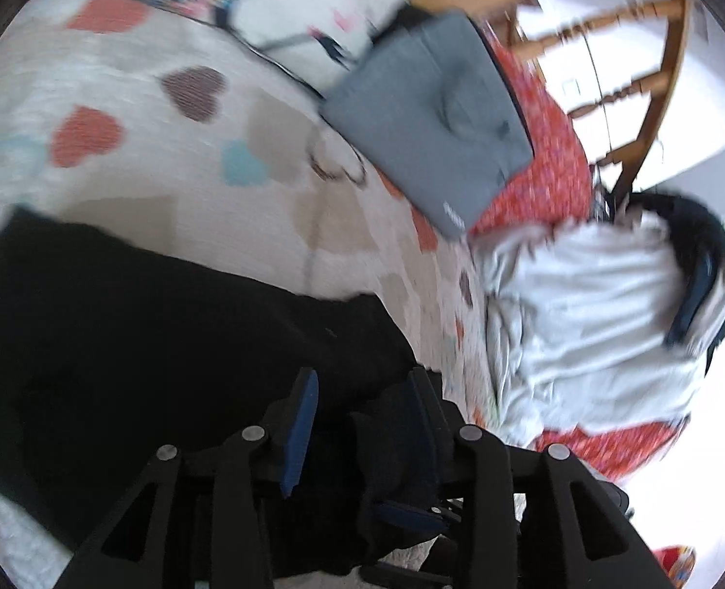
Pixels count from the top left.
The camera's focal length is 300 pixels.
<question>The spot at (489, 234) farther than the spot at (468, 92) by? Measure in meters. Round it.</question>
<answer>0.35m.</answer>
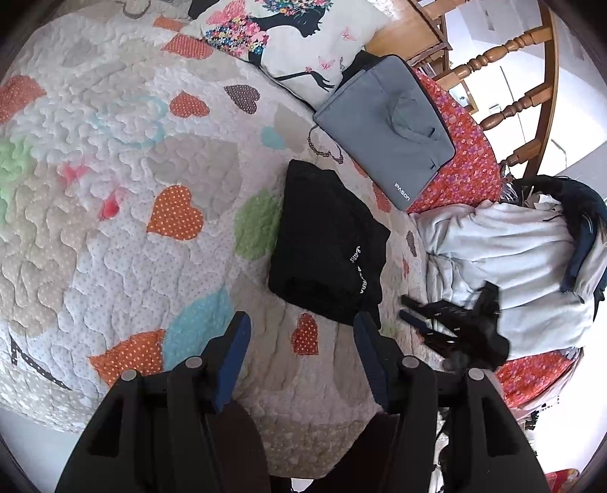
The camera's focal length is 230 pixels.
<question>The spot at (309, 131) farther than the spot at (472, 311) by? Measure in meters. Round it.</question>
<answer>0.20m.</answer>
